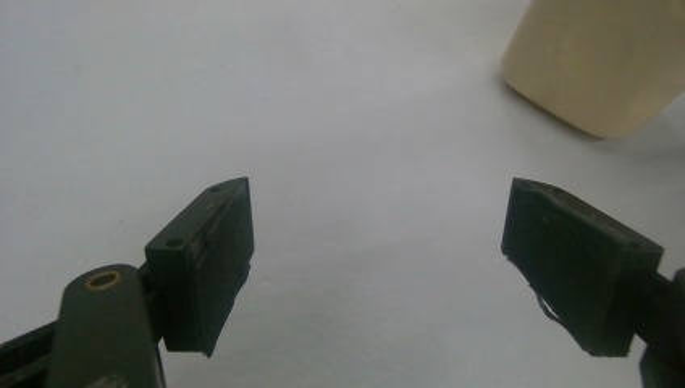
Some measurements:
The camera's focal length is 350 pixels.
Straight-line distance, the cream cup near 593,62 to the point at 70,91: 0.266 m.
Out of the point at 154,36 and the cream cup near 593,62, closest to the camera is the cream cup near 593,62.
The point at 236,170 and the point at 180,107 sit about 0.054 m from each other.
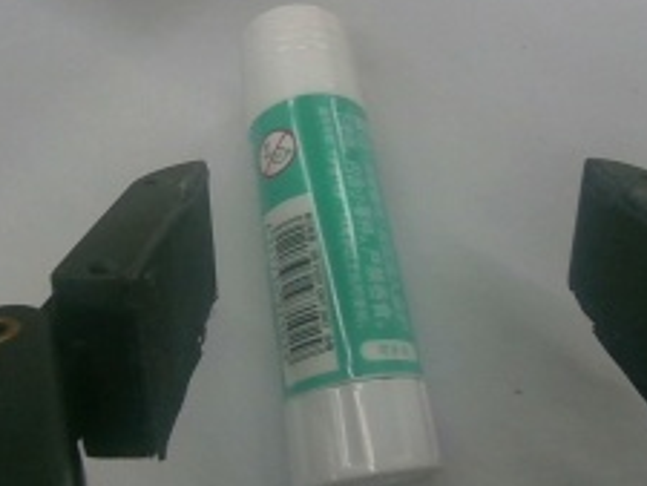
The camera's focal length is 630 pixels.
Straight-line distance, the glue stick near 329,248 to the point at 570,113: 0.070 m.
Out of the point at 133,53 and the glue stick near 329,248, closest to the camera is the glue stick near 329,248.
The point at 133,53 and the point at 352,283 sit about 0.102 m from each other.
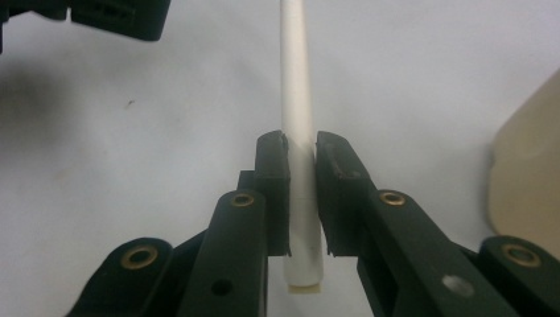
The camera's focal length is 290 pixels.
Straight-line distance, the white pen near 296,99 to the point at 149,140: 0.106 m.
Out of the point at 530,94 and the white pen near 296,99, closest to the camera is the white pen near 296,99.
The point at 79,85 and the point at 71,266 sit about 0.127 m from each other.
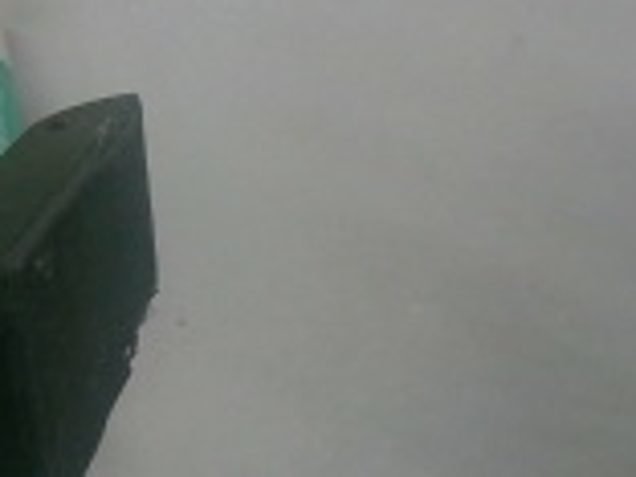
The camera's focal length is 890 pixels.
Straight-line distance, the point at 397,458 to the point at 483,299: 0.029 m.
Out of the point at 87,218 and the point at 527,258, closest to the camera is the point at 87,218.
The point at 87,218 and the point at 527,258 sit about 0.087 m from each other.
